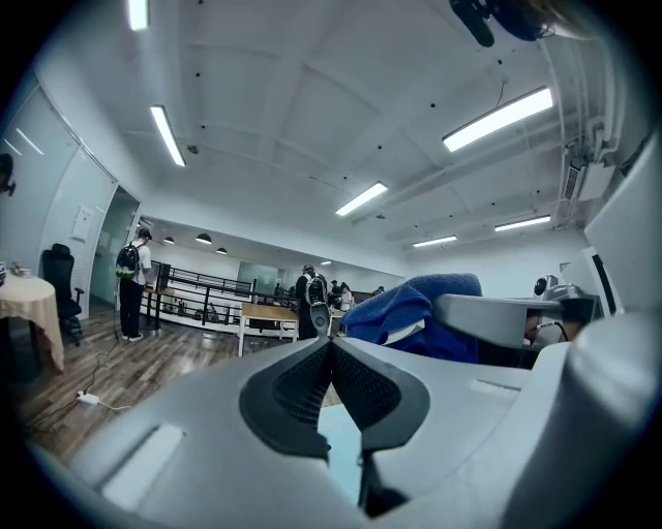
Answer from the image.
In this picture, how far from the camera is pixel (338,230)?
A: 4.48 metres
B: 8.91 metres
A
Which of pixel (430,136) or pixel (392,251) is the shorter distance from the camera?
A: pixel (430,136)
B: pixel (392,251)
A
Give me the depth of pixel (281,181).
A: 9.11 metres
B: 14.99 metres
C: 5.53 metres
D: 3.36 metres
D
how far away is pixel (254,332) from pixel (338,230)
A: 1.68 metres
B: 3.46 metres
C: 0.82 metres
B
